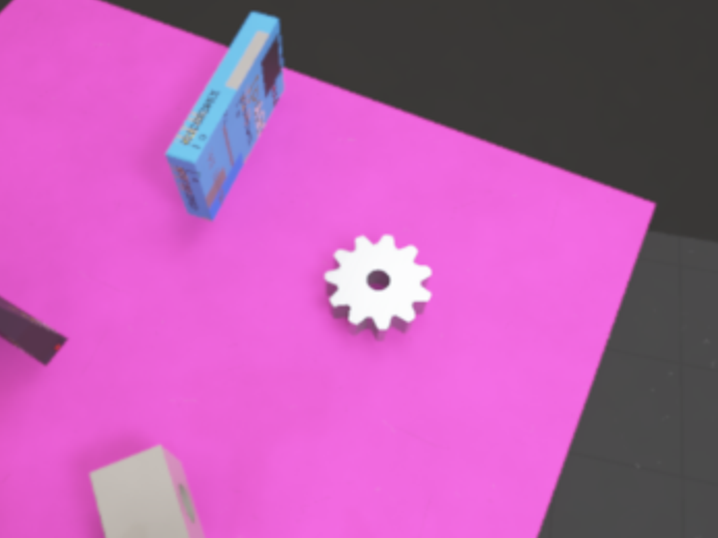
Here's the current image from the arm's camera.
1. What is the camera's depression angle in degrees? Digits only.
61
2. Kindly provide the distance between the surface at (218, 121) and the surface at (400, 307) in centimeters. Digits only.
13.5
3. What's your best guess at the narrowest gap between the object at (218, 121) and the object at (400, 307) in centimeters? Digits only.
7.8
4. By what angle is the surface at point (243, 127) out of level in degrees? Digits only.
90
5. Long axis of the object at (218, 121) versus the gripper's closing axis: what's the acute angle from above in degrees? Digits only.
67
